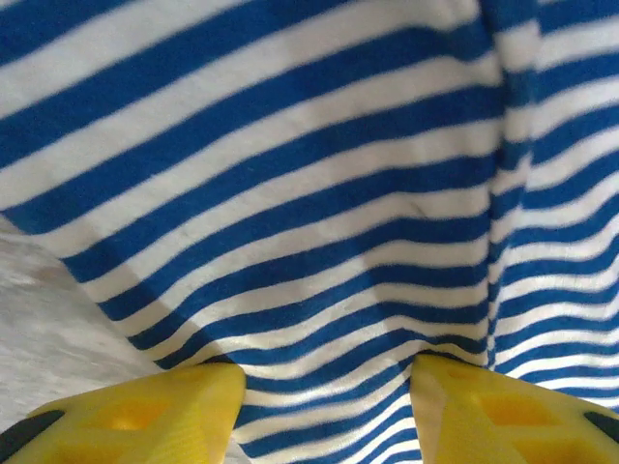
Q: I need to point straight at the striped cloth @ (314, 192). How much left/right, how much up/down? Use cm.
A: Left by 0.1 centimetres, then up by 5.0 centimetres
